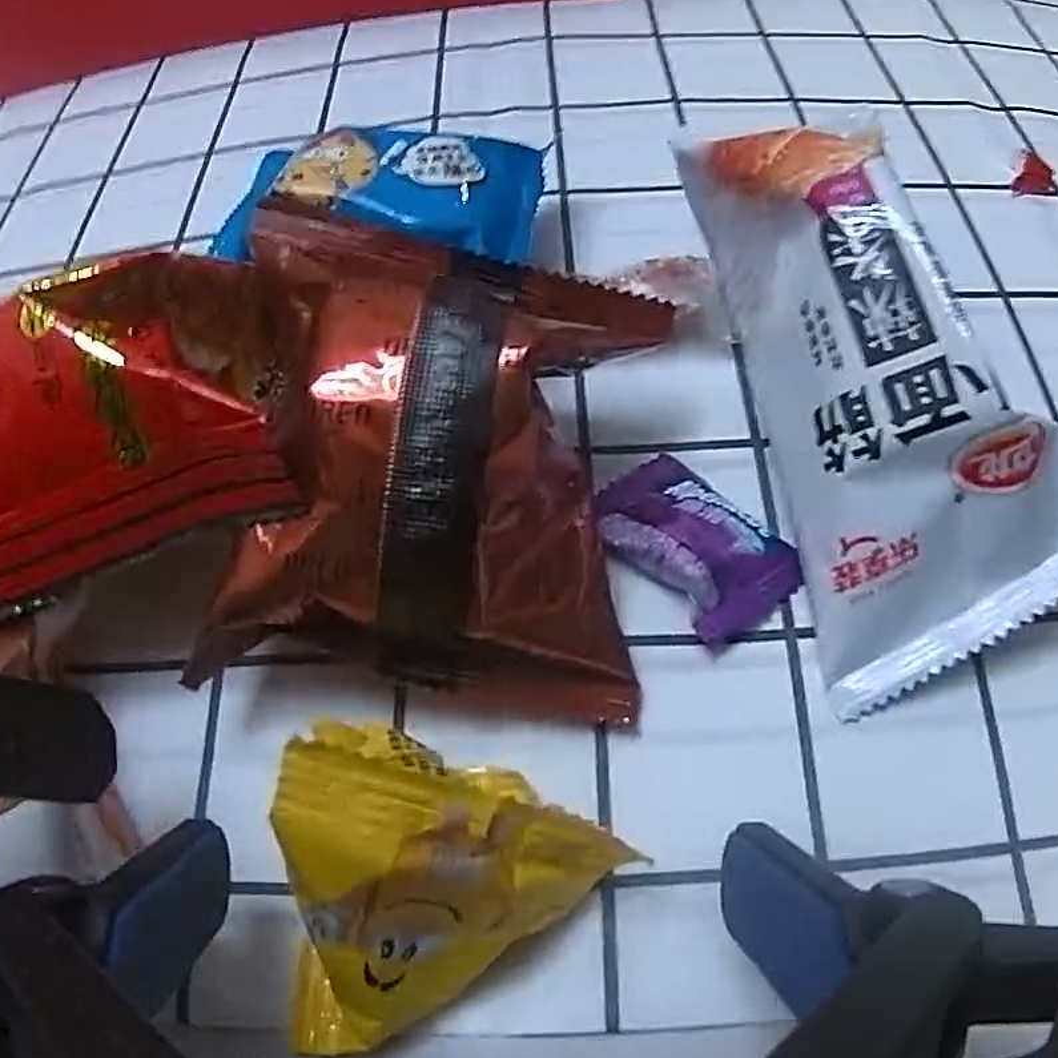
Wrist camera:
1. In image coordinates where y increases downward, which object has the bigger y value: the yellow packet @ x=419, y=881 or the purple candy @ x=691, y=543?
the yellow packet
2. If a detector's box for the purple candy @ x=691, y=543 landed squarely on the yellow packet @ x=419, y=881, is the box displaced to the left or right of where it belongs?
left
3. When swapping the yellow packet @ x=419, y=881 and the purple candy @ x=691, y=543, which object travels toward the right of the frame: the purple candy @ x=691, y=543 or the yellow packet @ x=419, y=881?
the yellow packet
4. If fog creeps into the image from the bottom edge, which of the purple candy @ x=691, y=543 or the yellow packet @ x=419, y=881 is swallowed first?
the yellow packet
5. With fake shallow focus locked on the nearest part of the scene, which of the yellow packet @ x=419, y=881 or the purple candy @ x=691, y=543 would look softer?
the purple candy
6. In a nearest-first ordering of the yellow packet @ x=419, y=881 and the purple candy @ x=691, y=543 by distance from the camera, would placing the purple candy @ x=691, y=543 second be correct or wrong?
correct
